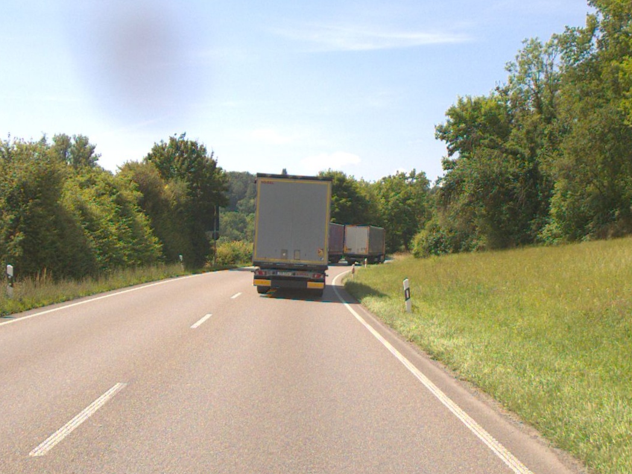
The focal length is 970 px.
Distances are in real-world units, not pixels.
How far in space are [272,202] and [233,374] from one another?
19906 millimetres

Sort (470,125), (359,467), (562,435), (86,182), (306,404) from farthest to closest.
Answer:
(470,125) > (86,182) > (306,404) > (562,435) > (359,467)

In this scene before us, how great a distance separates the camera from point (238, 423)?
8.62 metres

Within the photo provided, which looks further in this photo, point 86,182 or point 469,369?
point 86,182

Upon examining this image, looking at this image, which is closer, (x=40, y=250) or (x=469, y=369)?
(x=469, y=369)

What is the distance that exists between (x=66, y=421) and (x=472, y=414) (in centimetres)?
386

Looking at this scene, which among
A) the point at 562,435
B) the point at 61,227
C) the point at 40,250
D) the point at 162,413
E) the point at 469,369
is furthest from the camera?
the point at 61,227

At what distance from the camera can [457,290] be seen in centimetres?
3145

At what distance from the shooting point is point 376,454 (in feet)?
24.6

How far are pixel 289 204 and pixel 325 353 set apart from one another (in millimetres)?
17179

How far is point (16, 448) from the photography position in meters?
7.34

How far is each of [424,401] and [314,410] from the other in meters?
1.35

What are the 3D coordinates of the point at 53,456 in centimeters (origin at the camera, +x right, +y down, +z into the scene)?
(-193, 153, 713)

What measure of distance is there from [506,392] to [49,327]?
10483 mm

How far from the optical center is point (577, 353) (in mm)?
14123

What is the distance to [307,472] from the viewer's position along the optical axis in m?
6.84

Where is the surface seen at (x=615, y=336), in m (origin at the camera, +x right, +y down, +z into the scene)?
(4.65, 1.47, 15.09)

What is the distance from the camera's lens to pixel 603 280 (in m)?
23.5

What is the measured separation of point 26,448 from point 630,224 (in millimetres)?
54171

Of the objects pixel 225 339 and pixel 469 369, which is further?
pixel 225 339

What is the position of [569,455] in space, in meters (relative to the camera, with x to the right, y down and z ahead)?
(1.98, 1.63, 7.58)

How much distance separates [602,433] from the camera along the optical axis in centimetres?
743

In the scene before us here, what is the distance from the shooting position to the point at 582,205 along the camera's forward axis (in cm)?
6208
